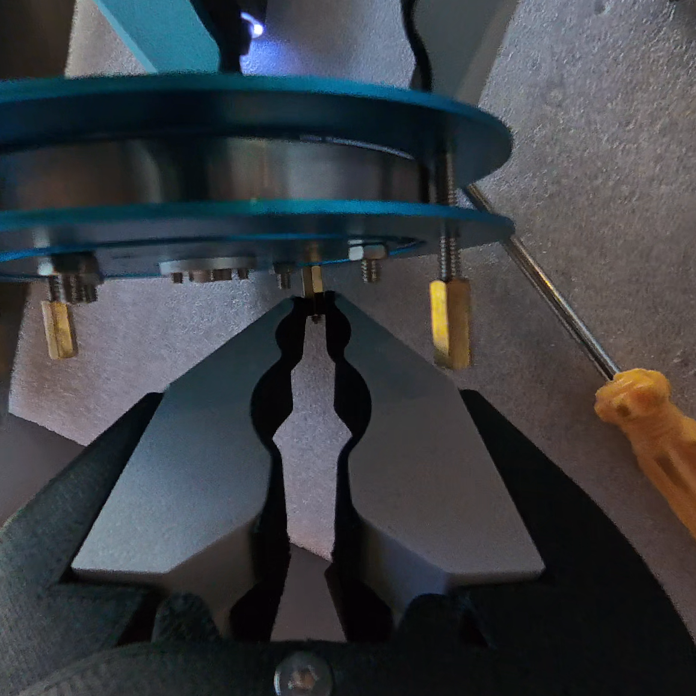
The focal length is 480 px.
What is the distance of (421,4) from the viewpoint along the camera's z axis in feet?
0.285

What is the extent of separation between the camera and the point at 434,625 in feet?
0.194

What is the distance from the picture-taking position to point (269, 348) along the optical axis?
4.26 inches

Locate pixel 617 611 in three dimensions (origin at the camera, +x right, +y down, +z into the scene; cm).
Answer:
(3.3, 3.2, 6.2)

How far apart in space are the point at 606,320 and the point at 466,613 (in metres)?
0.101

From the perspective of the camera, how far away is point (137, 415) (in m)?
0.088

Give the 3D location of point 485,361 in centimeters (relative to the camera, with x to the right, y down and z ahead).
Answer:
(3.9, 0.4, 14.5)

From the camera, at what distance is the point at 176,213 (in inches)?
2.11

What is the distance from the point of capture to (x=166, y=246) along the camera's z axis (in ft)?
0.238

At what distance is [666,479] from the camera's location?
12.3cm

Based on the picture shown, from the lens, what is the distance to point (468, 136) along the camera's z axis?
74 millimetres

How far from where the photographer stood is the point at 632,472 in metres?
0.137

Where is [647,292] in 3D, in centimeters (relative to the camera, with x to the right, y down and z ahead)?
(7.8, -1.5, 13.3)
